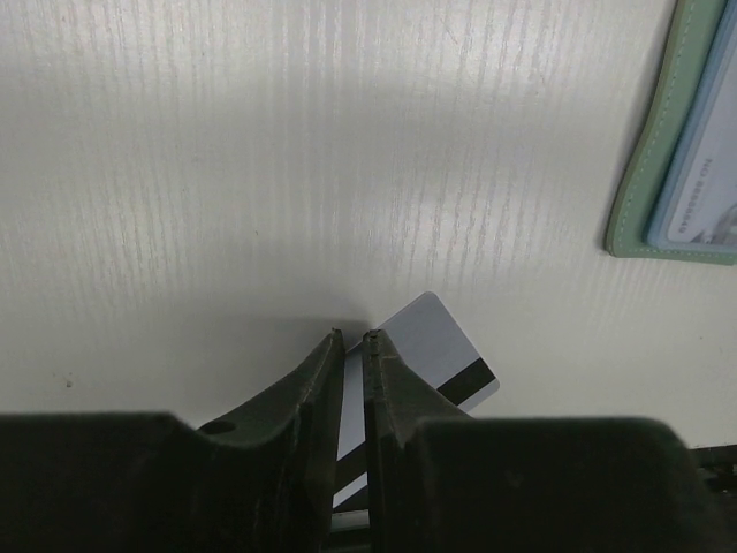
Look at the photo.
distance from camera to the striped card near 443,340 ... 16.1 cm
line length the surface at 273,331 to the surface at 263,43 ... 8.3 cm
the surface at 168,119 depth ... 11.7 cm
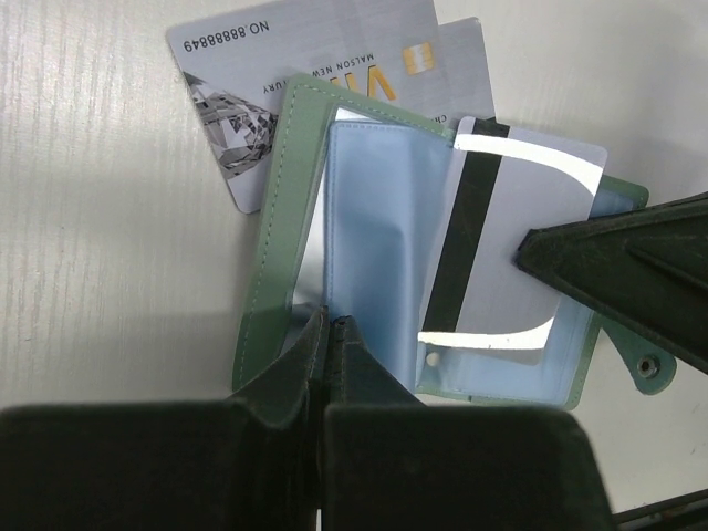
distance from camera to the surface at 617,398 ... 24.1 cm
line length the card holder near 282,221 to the surface at 617,398 ... 21.9 cm
the card holder near 282,221 depth ... 13.2 cm
